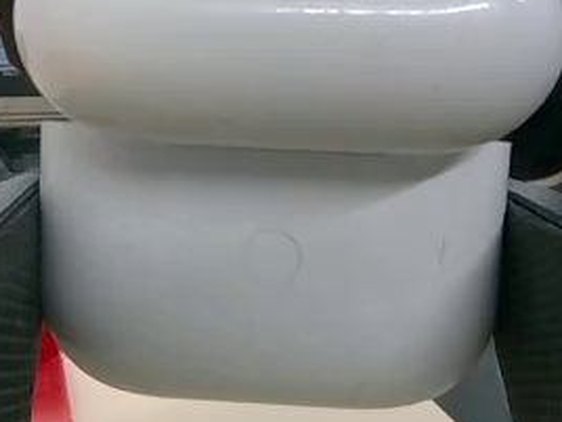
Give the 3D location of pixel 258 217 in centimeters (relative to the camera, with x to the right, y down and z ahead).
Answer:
(-0.2, 0.1, 8.2)

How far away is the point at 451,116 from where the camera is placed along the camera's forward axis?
74mm

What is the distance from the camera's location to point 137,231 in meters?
0.08

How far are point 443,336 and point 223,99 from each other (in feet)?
0.11

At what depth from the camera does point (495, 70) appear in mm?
72

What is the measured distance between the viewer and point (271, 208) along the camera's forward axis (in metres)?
0.08

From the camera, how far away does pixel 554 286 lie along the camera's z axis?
8.2 cm

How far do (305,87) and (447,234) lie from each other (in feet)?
0.08

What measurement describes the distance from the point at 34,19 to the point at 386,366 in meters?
0.05

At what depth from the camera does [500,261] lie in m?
0.09

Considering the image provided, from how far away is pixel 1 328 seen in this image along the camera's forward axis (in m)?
0.07

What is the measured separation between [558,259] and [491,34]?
0.077 feet

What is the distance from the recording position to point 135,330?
85 mm

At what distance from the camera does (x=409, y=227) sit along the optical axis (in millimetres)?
83

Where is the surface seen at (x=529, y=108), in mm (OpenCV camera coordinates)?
(22, -9, 77)

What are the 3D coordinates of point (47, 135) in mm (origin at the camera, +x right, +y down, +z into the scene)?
(-25, -8, 86)
